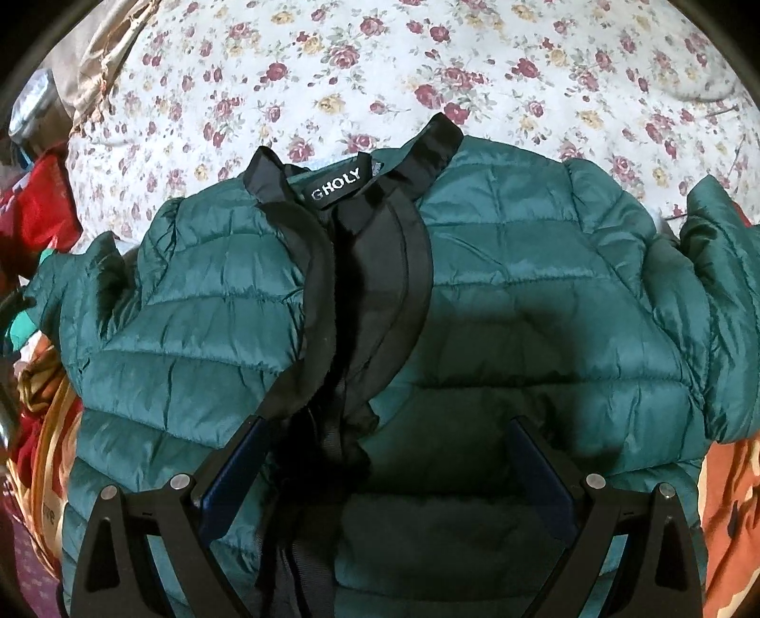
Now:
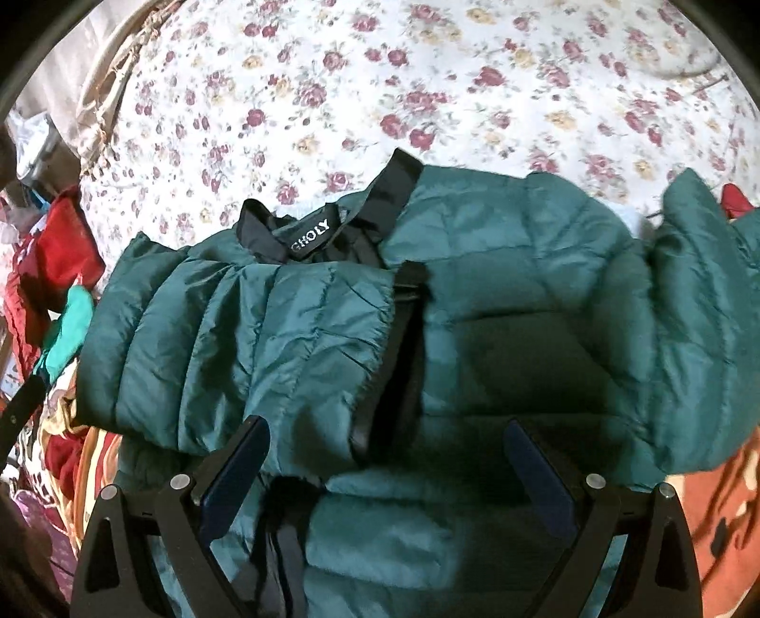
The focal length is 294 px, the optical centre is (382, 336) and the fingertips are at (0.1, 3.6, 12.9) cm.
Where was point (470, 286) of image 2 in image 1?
[525, 250]
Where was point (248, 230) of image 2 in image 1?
[259, 175]
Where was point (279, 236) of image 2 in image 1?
[296, 182]
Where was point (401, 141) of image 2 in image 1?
[435, 112]
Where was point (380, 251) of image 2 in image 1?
[418, 208]
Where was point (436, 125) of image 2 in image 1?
[472, 103]
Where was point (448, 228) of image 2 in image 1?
[494, 194]
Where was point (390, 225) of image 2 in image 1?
[427, 185]
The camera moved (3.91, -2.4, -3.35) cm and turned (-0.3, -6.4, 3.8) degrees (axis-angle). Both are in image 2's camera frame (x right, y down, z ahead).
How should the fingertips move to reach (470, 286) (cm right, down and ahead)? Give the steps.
In image 1: (525, 250)
Lens distortion: too large to triangulate
Depth by eye ≈ 16.6 cm
Right of the camera ≈ 5.1 cm
Down from the camera ≈ -2.9 cm
Offset = (right, down, depth) - fingertips = (5.1, -2.9, 16.6) - (0.1, 3.6, 12.9) = (5.0, -6.5, 3.7) cm
Would closing now pinch that exact spot? no
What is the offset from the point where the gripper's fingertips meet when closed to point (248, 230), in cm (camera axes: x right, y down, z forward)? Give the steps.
In image 1: (259, 175)
Lens distortion: too large to triangulate
Depth by eye ≈ 23.3 cm
Right of the camera ≈ -12.2 cm
Down from the camera ≈ -9.6 cm
Offset = (right, down, depth) - fingertips = (-12.2, -9.6, 23.3) - (0.1, 3.6, 12.9) = (-12.3, -13.2, 10.4) cm
Would closing now pinch that exact spot? no
